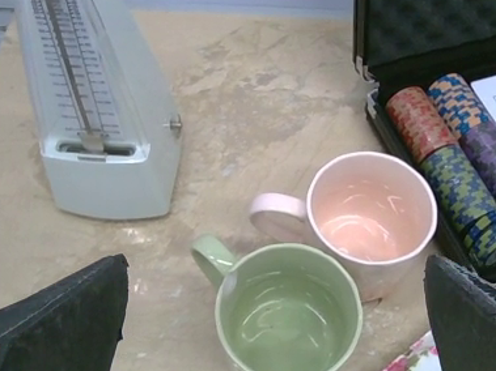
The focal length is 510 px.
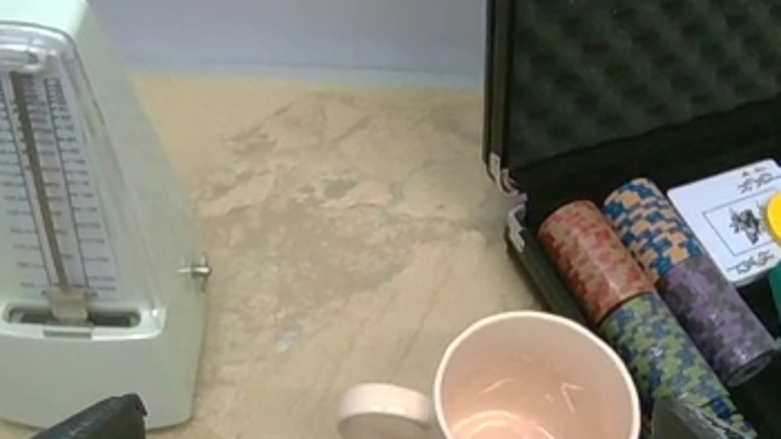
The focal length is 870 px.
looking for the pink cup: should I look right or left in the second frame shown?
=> right
